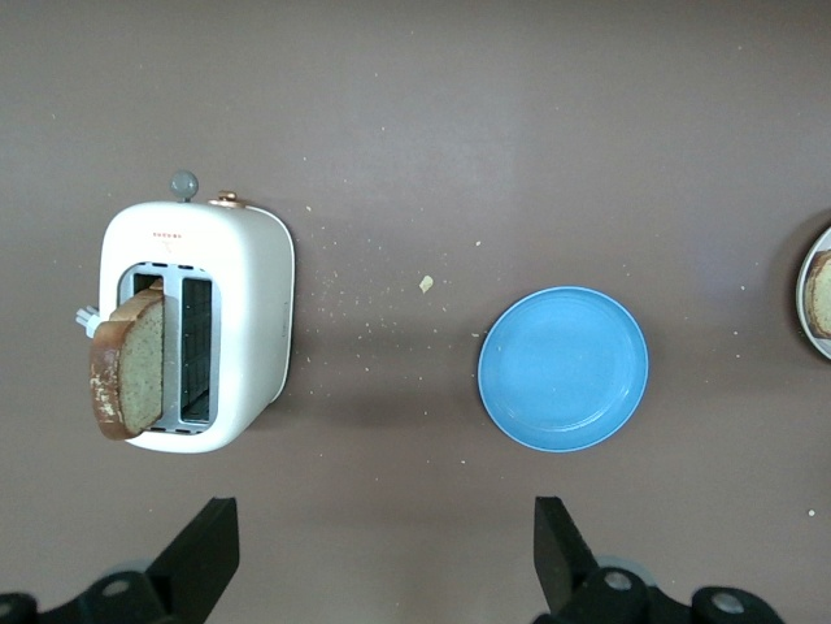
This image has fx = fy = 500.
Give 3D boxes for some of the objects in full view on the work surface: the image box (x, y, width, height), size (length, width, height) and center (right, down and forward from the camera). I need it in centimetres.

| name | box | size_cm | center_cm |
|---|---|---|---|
| blue plate | [478, 286, 170, 166] | [19.4, 18.9, 1.7] | [17.3, 6.9, 59.2] |

